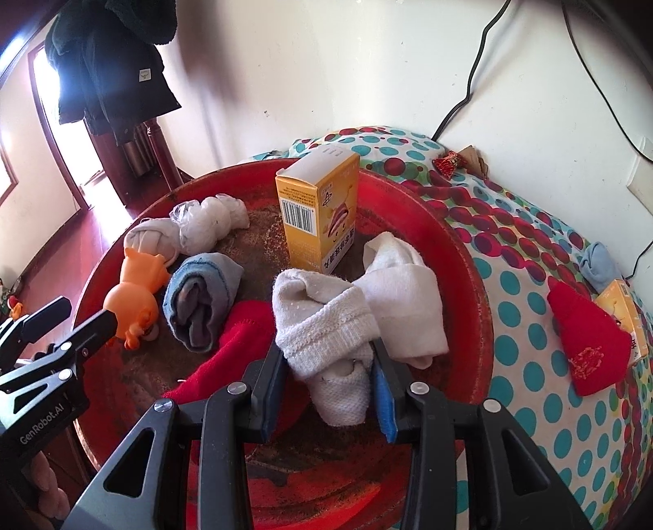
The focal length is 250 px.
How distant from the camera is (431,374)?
5.58 inches

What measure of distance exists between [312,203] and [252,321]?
0.071 m

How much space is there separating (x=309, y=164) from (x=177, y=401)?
0.462 ft

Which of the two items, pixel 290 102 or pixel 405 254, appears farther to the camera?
pixel 290 102

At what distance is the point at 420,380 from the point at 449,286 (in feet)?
0.222

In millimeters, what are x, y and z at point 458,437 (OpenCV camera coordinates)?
(44, 53, 62)

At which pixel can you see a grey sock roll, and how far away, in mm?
(153,237), 181 mm

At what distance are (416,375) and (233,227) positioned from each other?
196 mm

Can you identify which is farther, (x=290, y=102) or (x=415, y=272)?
(x=290, y=102)

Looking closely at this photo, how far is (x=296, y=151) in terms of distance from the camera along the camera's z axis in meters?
0.484

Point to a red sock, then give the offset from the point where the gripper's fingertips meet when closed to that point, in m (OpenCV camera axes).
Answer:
(233, 343), offset (-0.045, -0.005, -0.020)

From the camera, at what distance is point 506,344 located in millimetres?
149

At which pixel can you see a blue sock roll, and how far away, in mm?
(200,298), 134 mm

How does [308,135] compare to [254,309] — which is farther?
[308,135]

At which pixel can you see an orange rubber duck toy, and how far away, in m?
(133,300), 0.141 m

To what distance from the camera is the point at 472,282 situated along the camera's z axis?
140 millimetres

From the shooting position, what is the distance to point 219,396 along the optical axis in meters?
0.069

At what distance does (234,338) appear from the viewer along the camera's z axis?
111mm

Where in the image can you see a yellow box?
(625,314)

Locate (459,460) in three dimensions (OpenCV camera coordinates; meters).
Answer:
(0.081, 0.111, 0.105)

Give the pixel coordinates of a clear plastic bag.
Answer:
(212, 224)

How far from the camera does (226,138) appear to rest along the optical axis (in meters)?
0.760

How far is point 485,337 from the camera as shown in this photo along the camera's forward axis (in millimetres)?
116
